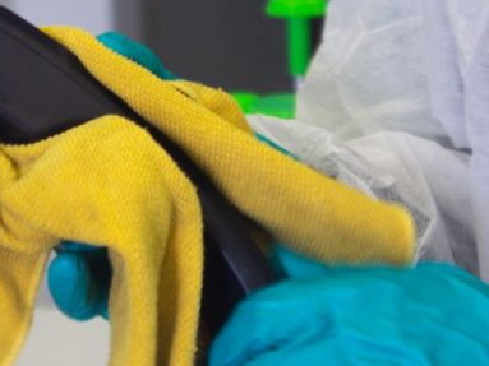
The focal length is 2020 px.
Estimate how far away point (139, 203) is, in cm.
74.8
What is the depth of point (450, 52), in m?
1.084
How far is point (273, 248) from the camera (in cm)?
81.7
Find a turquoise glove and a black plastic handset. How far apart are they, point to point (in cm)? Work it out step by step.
Turquoise glove: at (83, 259), depth ≈ 80.3 cm
Black plastic handset: at (61, 101), depth ≈ 78.8 cm
Difference across the image ≈ 6.3 cm
Depth difference = 80.3 − 78.8 = 1.5 cm
Total distance = √(difference across the image² + depth difference²) = √(6.3² + 1.5²) = 6.5 cm
